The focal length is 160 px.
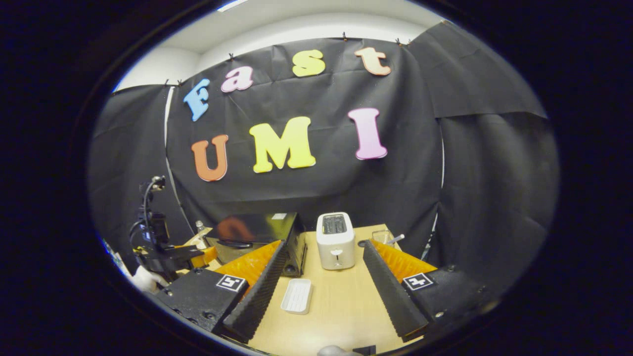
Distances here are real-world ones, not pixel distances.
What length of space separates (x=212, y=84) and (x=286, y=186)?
981 millimetres

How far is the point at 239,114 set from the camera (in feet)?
2.517

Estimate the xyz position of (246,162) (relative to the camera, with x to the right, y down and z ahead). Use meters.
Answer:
(-0.418, -0.123, 0.825)

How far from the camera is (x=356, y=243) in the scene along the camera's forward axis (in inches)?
24.90

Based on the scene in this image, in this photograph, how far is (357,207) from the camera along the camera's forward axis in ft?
2.744

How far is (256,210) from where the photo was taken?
865mm

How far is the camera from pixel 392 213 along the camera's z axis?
83.3 cm

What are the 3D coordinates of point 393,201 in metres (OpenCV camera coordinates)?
(0.416, 0.124, 0.817)

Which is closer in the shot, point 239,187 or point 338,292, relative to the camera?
point 338,292

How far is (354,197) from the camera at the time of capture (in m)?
0.825

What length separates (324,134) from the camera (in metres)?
0.780

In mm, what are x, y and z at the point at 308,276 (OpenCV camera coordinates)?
(-39, 378, 469)

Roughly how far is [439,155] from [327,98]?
736 mm

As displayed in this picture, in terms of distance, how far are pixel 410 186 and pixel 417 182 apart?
48 mm

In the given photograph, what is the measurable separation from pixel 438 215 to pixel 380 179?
51.1 cm

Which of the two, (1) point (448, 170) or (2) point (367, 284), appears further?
(1) point (448, 170)

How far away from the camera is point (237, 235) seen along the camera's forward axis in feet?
1.470

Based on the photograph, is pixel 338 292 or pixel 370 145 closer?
pixel 338 292

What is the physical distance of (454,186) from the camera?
62.3cm

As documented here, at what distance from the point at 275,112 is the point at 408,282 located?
0.910 meters

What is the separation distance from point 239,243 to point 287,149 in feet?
1.902
